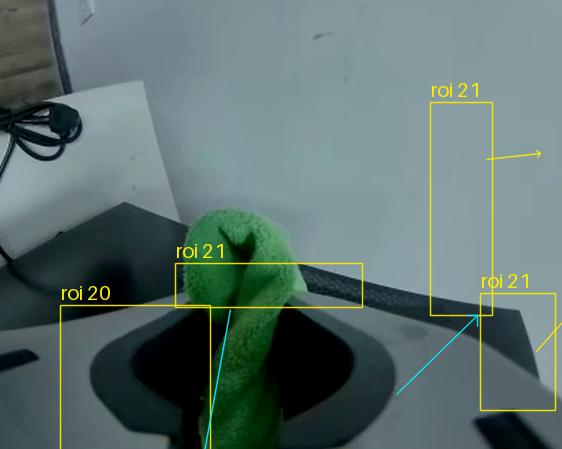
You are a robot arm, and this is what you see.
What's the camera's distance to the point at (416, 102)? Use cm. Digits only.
26
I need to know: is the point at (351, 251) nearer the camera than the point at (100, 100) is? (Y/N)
N
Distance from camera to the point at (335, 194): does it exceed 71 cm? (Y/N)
N
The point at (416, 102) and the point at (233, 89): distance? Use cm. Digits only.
29
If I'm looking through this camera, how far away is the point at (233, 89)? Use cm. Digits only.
33
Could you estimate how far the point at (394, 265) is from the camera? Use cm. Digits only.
43
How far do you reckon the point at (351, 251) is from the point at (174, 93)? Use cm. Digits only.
50
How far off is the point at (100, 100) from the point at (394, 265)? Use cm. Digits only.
58
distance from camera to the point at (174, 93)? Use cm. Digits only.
37
